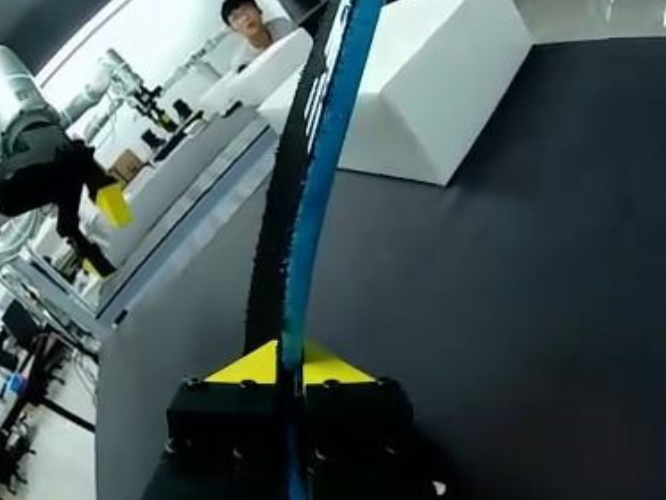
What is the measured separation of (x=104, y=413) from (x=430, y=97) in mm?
757

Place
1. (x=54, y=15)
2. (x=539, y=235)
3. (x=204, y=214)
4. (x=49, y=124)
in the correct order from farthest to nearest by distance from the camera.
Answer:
(x=54, y=15), (x=204, y=214), (x=49, y=124), (x=539, y=235)

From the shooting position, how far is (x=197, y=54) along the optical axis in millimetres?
3278

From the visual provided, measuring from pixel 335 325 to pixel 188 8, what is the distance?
4791 mm

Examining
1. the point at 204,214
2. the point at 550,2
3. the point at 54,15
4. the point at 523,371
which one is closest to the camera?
the point at 523,371

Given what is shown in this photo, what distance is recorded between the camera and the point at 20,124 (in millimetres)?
300

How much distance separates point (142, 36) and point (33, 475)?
5121mm

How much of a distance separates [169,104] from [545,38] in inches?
146.84

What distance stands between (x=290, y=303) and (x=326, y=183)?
0.033 metres

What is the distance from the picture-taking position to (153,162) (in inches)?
141.52

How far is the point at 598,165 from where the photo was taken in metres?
0.286

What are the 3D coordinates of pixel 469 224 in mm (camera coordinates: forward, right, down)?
(362, 138, -22)

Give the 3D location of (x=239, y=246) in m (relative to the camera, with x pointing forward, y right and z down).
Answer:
(0.675, -0.171, -0.005)

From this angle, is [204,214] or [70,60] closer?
[204,214]

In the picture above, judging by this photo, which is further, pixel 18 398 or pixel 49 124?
pixel 18 398

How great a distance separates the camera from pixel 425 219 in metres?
0.409

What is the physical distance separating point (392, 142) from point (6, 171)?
0.421 metres

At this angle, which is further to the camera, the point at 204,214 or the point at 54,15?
the point at 54,15

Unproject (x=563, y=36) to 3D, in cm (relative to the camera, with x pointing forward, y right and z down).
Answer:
(169.7, 144.8, -121.2)

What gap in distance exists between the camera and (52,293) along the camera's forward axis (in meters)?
1.594

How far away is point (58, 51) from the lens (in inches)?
120.18

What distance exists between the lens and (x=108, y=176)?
305 mm

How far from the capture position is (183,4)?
11.925 ft
